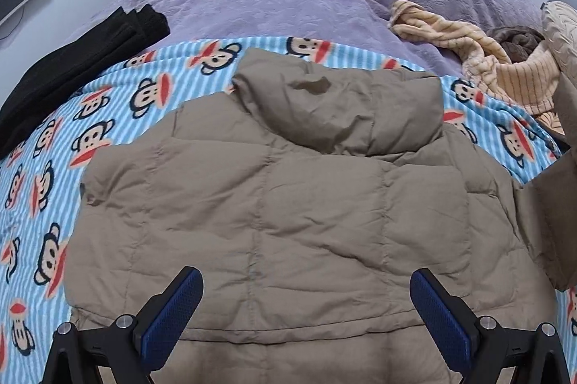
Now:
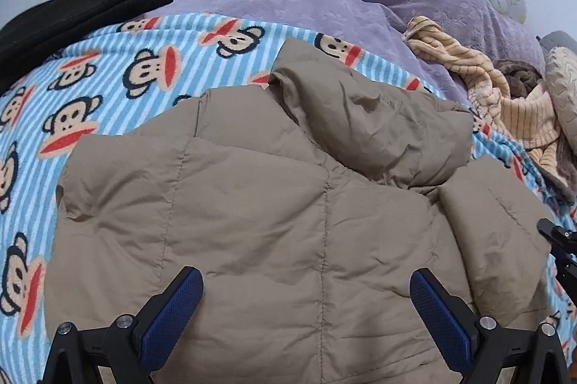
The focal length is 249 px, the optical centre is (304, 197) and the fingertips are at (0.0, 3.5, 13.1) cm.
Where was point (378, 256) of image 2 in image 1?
[311, 216]
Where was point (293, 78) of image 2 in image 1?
[245, 80]
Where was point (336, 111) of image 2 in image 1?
[278, 98]
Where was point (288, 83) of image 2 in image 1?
[242, 85]
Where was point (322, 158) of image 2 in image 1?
[270, 139]
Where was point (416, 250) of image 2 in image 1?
[356, 211]
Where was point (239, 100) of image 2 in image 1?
[205, 105]
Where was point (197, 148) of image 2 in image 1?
[168, 144]
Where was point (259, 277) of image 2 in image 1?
[204, 232]
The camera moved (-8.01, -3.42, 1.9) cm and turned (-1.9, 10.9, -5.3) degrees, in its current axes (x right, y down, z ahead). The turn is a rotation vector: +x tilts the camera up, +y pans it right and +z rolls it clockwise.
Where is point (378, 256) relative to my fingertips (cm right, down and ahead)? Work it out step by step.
Match in image 1: (311, 216)
Lens distortion: small
Corrected for the turn = (311, 216) rotated by (1.9, -10.9, 5.3) degrees = (262, 206)
Shift in x = 262 - 378 = -116 px
Pixels from centre = 262 - 304 = -42 px
Depth = (focal length × move right - pixels from centre × move ahead) / shift = (249 × (-8.01) - (-42) × 1.9) / (-116) = (-1994.49 - (-79.8)) / (-116) = -1914.69 / (-116) = 16.5 cm
Right of the camera ≈ 5.2 cm
Down from the camera ≈ 4.1 cm
Offset = (right, down, depth) - fingertips = (5.2, 4.1, 16.5) - (0.0, 3.5, 13.1) = (5.2, 0.6, 3.4) cm
Between the fingers? no
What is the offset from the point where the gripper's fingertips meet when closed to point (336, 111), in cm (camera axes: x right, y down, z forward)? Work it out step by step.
Match in image 1: (278, 98)
Lens distortion: small
Corrected for the turn = (278, 98) rotated by (1.9, -10.9, 5.3) degrees = (238, 80)
Shift in x = 238 - 336 = -98 px
Pixels from centre = 238 - 304 = -66 px
Depth = (focal length × move right - pixels from centre × move ahead) / shift = (249 × (-8.01) - (-66) × 1.9) / (-98) = (-1994.49 - (-125.4)) / (-98) = -1869.09 / (-98) = 19.1 cm
Right of the camera ≈ 2.6 cm
Down from the camera ≈ -6.9 cm
Offset = (right, down, depth) - fingertips = (2.6, -6.9, 19.1) - (0.0, 3.5, 13.1) = (2.6, -10.4, 6.0) cm
Between the fingers? no
